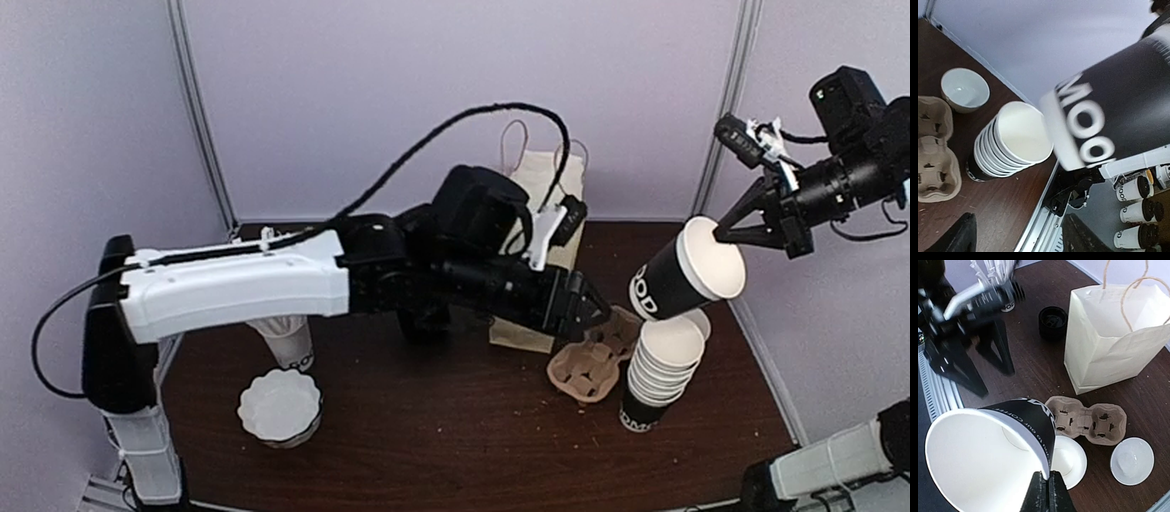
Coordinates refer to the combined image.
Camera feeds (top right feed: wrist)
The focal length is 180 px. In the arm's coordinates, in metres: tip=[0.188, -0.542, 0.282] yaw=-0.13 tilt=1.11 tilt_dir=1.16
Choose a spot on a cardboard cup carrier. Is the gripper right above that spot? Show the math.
Cardboard cup carrier: at (929, 152)
Where the gripper would land: (950, 229)
Gap right in the image ≈ -0.067 m
Gap up in the image ≈ 0.127 m
Image right, in the arm's axes = (cos(yaw), sin(yaw)) = (cos(-0.13), sin(-0.13)) = (0.992, -0.130)
Image up, in the arm's axes = (-sin(yaw), cos(yaw)) = (0.130, 0.992)
Move = gap right × image right + gap up × image up = -0.067 × (0.992, -0.130) + 0.127 × (0.130, 0.992) = (-0.050, 0.135) m
Target = tip + move = (0.188, -0.542) + (-0.050, 0.135) = (0.138, -0.407) m
Distance to move = √((-0.050)² + 0.135²) = 0.144 m
Lined up (within 0.02 m)? 0.144 ≥ 0.02, so no
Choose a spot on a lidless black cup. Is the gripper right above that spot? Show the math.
Lidless black cup: at (1118, 99)
Where the gripper would land: (950, 229)
Gap right in the image ≈ 0.021 m
Gap up in the image ≈ 0.052 m
Image right, in the arm's axes = (cos(yaw), sin(yaw)) = (cos(-0.13), sin(-0.13)) = (0.992, -0.130)
Image up, in the arm's axes = (-sin(yaw), cos(yaw)) = (0.130, 0.992)
Move = gap right × image right + gap up × image up = 0.021 × (0.992, -0.130) + 0.052 × (0.130, 0.992) = (0.028, 0.049) m
Target = tip + move = (0.188, -0.542) + (0.028, 0.049) = (0.216, -0.493) m
Distance to move = √(0.028² + 0.049²) = 0.056 m
Lined up (within 0.02 m)? 0.056 ≥ 0.02, so no
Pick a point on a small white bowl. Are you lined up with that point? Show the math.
Small white bowl: at (964, 89)
Where the gripper would land: (950, 229)
Gap right in the image ≈ -0.034 m, after correcting for the viewing angle (in raw pixels, the point is right of the landing spot)
Gap up in the image ≈ 0.321 m
Image right, in the arm's axes = (cos(yaw), sin(yaw)) = (cos(-0.13), sin(-0.13)) = (0.992, -0.130)
Image up, in the arm's axes = (-sin(yaw), cos(yaw)) = (0.130, 0.992)
Move = gap right × image right + gap up × image up = -0.034 × (0.992, -0.130) + 0.321 × (0.130, 0.992) = (0.008, 0.323) m
Target = tip + move = (0.188, -0.542) + (0.008, 0.323) = (0.196, -0.219) m
Distance to move = √(0.008² + 0.323²) = 0.323 m
Lined up (within 0.02 m)? 0.323 ≥ 0.02, so no
